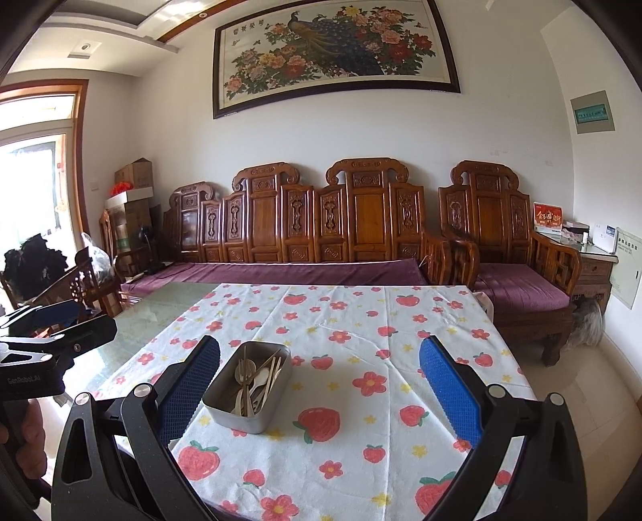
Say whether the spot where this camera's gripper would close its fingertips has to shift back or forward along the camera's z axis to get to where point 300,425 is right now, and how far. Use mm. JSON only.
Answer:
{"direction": "forward", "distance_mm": 243}

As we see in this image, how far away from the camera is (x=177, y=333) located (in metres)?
0.663

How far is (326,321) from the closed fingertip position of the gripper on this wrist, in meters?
0.576

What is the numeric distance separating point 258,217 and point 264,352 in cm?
127.8

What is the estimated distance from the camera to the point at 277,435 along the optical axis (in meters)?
0.349

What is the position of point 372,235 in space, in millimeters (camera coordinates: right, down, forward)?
(321, -212, 1477)

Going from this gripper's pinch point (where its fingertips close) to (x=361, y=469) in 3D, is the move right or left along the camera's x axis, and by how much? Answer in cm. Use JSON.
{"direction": "right", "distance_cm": 6.1}

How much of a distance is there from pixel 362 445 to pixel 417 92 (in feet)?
5.832

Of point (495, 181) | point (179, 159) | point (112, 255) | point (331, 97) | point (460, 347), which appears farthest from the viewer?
point (179, 159)

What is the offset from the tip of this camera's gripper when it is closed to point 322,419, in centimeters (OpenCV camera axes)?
(0.3, 22.7, 25.3)

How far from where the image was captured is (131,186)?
5.331 feet

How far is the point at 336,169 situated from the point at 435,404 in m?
1.415

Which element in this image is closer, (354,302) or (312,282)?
(354,302)

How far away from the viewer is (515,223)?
121.2 centimetres

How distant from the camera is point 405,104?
1254mm

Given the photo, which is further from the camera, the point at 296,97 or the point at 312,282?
the point at 296,97

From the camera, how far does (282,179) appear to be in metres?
1.568

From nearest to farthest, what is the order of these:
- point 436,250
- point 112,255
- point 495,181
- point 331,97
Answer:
point 436,250 → point 495,181 → point 331,97 → point 112,255

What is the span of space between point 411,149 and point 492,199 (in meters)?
0.611

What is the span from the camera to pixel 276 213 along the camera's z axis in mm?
1611

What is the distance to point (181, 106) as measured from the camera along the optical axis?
1562 mm

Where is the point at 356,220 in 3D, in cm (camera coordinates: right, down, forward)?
(22.8, -30.8, 149.2)

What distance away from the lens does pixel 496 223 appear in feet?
4.119

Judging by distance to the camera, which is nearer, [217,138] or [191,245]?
[217,138]

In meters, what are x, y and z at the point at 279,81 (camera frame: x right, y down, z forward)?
(-0.278, -1.331, 1.345)

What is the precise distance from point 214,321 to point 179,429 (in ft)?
2.385

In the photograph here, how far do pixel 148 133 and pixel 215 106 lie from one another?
35.26 inches
